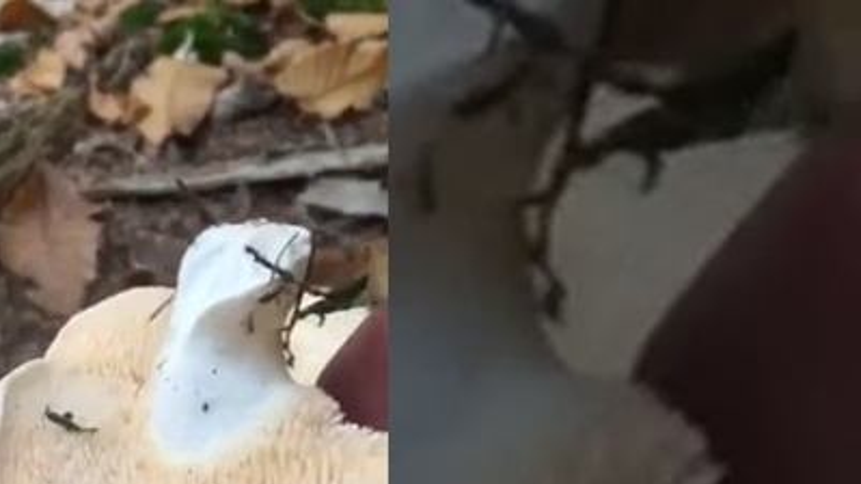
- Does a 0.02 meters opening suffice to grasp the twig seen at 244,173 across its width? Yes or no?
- Yes
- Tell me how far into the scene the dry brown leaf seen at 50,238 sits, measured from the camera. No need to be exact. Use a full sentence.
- The z-distance from the camera to the dry brown leaf seen at 50,238 is 1.4 meters.
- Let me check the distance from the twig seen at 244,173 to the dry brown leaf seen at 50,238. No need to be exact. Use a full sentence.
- The real-world distance between the twig seen at 244,173 and the dry brown leaf seen at 50,238 is approximately 0.1 meters.
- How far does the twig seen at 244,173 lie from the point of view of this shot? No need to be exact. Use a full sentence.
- Along the camera's viewing axis, the twig seen at 244,173 is 1.4 meters out.
